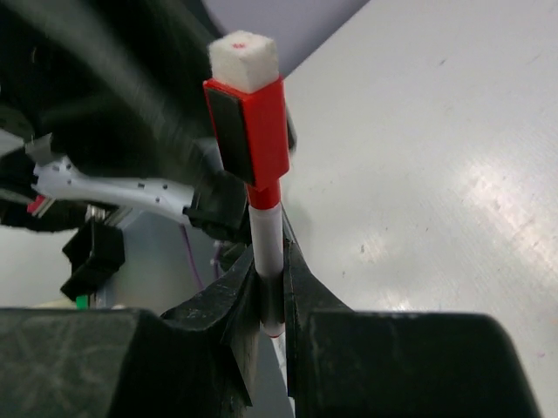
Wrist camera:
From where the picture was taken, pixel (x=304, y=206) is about 531mm away.
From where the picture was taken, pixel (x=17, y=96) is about 115mm away.
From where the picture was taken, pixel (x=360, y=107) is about 531mm away.
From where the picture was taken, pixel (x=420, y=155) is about 444mm away.
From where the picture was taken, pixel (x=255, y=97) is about 69mm away.
